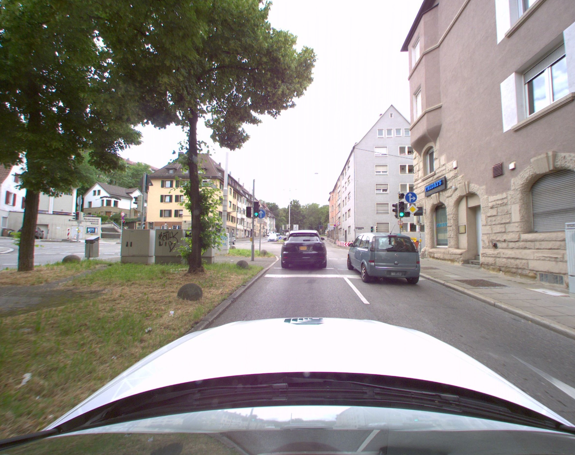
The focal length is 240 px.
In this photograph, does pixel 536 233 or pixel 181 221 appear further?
pixel 181 221

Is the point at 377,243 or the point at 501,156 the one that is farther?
the point at 501,156

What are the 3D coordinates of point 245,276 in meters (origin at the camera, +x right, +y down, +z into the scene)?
(-1.25, 1.46, 7.31)

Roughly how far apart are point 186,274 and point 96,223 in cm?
3975

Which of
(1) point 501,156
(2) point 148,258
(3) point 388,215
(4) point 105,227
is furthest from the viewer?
(4) point 105,227

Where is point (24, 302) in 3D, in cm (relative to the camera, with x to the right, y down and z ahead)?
(-468, 133, 451)

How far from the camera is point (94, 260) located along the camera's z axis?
31.8 ft

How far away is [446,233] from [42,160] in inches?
603

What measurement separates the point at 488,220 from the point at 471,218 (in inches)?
58.4

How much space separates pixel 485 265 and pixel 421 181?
6622mm

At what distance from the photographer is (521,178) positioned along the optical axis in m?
7.17

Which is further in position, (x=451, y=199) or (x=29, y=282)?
(x=451, y=199)

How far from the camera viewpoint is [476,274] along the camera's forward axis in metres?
7.89

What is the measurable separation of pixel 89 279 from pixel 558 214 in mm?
12933

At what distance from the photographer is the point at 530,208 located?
23.2 ft

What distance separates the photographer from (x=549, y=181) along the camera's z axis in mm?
6510

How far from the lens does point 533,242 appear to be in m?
6.72

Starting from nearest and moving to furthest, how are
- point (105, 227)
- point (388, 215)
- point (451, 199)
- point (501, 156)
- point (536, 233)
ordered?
point (536, 233)
point (501, 156)
point (451, 199)
point (388, 215)
point (105, 227)

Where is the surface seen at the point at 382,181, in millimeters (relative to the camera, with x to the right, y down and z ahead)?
(13436, -6292, 32543)

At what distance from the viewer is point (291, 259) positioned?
375 inches

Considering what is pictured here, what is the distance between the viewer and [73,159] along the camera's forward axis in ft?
21.3

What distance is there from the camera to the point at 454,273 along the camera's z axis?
8.13 m

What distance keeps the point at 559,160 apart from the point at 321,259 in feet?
24.8
